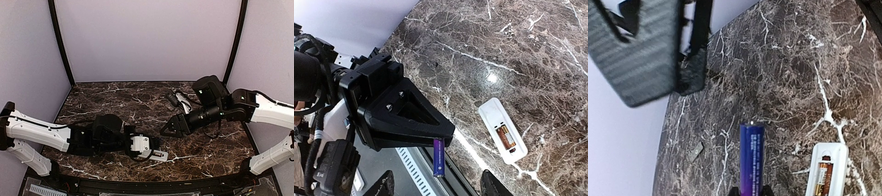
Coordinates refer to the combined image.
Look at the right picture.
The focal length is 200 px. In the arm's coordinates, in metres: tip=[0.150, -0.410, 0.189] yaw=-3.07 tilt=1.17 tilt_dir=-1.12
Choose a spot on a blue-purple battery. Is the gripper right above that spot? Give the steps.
Blue-purple battery: at (751, 166)
Spot straight below the gripper: (841, 192)
Offset right in the image ~ 0.020 m (as if seen from straight overhead; perspective puts the point's pixel left of the landing spot)
Offset up in the image ~ 0.009 m
Image right, in the arm's axes = (cos(yaw), sin(yaw)) = (cos(-3.07), sin(-3.07)) = (-0.997, -0.072)
Image up, in the arm's axes = (-sin(yaw), cos(yaw)) = (0.072, -0.997)
Move = offset right * image right + offset up * image up = 0.020 * (-0.997, -0.072) + 0.009 * (0.072, -0.997) = (-0.019, -0.010) m
Target = tip + move = (0.150, -0.410) + (-0.019, -0.010) = (0.131, -0.420) m
Length of the move = sqrt((-0.019)**2 + (-0.010)**2) = 0.021 m
Lined up (within 0.02 m)? 0.021 >= 0.02, so no
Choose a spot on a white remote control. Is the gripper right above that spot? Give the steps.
White remote control: at (824, 183)
Spot straight below the gripper: (841, 192)
Offset right in the image ~ -0.021 m
Offset up in the image ~ 0.017 m
Image right, in the arm's axes = (cos(yaw), sin(yaw)) = (cos(-3.07), sin(-3.07)) = (-0.997, -0.072)
Image up, in the arm's axes = (-sin(yaw), cos(yaw)) = (0.072, -0.997)
Move = offset right * image right + offset up * image up = -0.021 * (-0.997, -0.072) + 0.017 * (0.072, -0.997) = (0.022, -0.015) m
Target = tip + move = (0.150, -0.410) + (0.022, -0.015) = (0.172, -0.425) m
Length of the move = sqrt(0.022**2 + (-0.015)**2) = 0.027 m
Lined up (within 0.02 m)? 0.027 >= 0.02, so no
